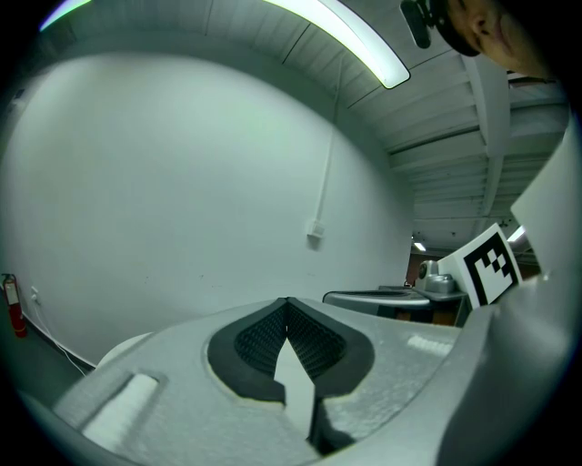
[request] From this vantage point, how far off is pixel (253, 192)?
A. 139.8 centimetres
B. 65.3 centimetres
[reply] B. 65.3 centimetres
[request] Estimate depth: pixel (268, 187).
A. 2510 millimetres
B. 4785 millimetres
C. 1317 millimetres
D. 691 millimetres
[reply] D. 691 millimetres
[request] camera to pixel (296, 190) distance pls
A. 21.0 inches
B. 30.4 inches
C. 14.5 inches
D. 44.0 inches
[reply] B. 30.4 inches
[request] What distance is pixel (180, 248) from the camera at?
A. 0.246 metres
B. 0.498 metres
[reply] B. 0.498 metres
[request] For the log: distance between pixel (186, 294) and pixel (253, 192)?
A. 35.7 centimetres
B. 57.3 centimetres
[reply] B. 57.3 centimetres
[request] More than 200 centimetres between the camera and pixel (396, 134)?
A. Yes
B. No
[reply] B. No
